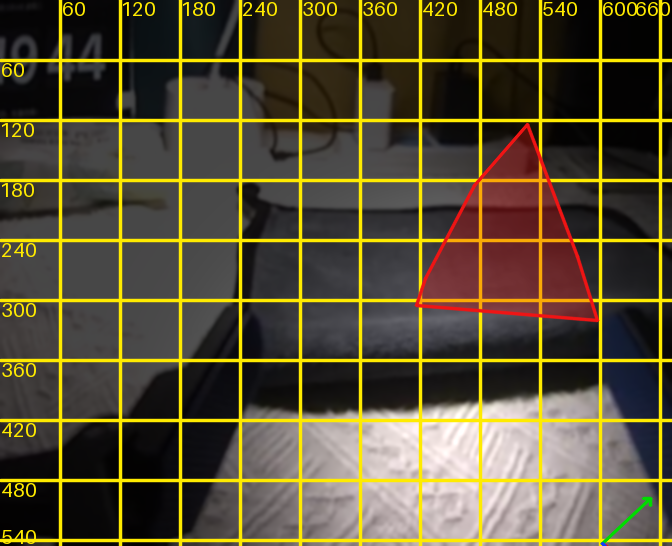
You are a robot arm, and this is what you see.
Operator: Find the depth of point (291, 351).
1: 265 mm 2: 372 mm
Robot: 1
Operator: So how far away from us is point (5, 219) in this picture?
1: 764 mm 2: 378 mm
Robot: 2
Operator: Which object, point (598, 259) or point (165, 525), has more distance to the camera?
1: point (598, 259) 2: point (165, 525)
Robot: 1
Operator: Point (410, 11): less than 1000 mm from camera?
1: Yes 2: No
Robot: 1
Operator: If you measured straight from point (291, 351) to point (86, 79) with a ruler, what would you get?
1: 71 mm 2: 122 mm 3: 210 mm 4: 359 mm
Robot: 4
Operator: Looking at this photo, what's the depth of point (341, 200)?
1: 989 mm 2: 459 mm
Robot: 2
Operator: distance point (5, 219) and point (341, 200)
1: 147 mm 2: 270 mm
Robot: 2
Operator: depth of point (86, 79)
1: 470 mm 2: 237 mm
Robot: 1
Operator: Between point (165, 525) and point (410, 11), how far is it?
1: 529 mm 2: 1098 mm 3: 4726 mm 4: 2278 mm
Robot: 1
